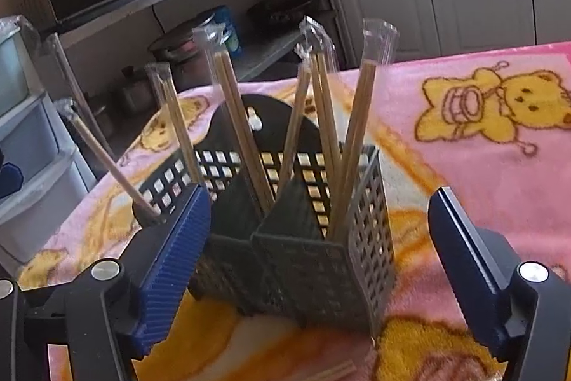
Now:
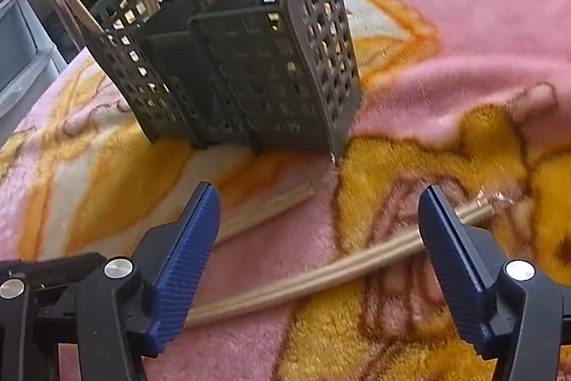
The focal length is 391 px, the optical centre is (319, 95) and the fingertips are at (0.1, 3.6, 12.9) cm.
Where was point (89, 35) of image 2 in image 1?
[140, 213]
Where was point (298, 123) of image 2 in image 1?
[343, 312]
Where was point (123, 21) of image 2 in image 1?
[171, 195]
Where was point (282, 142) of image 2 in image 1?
[326, 321]
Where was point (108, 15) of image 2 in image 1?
[157, 190]
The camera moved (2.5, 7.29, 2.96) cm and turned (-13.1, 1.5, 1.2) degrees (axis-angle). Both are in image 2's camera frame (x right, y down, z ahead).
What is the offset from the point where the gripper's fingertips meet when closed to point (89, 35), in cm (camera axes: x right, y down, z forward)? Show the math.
Same point in image 1: (140, 213)
Lens distortion: too large to triangulate
Estimated depth ~ 24.7 cm
Right of the camera ~ -16.7 cm
Down from the camera ~ -4.3 cm
Offset = (right, down, depth) - fingertips = (-16.7, -4.3, 24.7) - (0.1, 3.6, 12.9) = (-16.8, -7.9, 11.8) cm
Would the fingertips close on that exact spot? no
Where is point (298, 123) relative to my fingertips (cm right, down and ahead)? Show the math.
Same point in image 1: (343, 312)
Lens distortion: too large to triangulate
Estimated depth ~ 23.2 cm
Right of the camera = (x - centre x) * depth / focal length = (298 - 319) * 23.2 / 391 = -1.2 cm
Down from the camera = (y - centre y) * depth / focal length = (123 - 95) * 23.2 / 391 = 1.7 cm
Offset = (right, down, depth) - fingertips = (-1.2, 1.7, 23.2) - (0.1, 3.6, 12.9) = (-1.3, -1.9, 10.3) cm
Would the fingertips close on that exact spot? no
